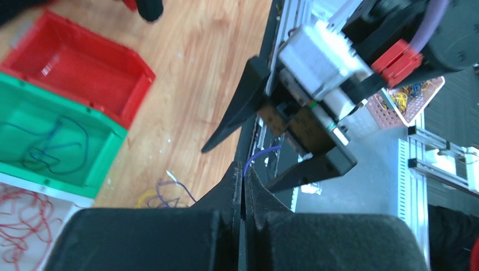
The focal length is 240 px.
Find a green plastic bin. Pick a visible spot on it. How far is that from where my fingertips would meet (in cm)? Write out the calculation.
Where the fingertips would meet: at (242, 168), depth ≈ 14.9 cm
Green plastic bin: at (62, 139), depth ≈ 40.3 cm
Forward = object depth - fingertip depth = 40.3 - 14.9 = 25.4 cm
Right of the fingertips ≈ -30.3 cm
Down from the fingertips ≈ -1.6 cm
Straight-line distance = √(forward² + right² + down²) = √(25.4² + (-30.3)² + (-1.6)²) = 39.6 cm
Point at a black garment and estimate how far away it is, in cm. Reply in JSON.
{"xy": [453, 226], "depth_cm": 84.3}
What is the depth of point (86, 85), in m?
0.437
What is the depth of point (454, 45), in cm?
16.3
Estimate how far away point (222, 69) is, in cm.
56.0
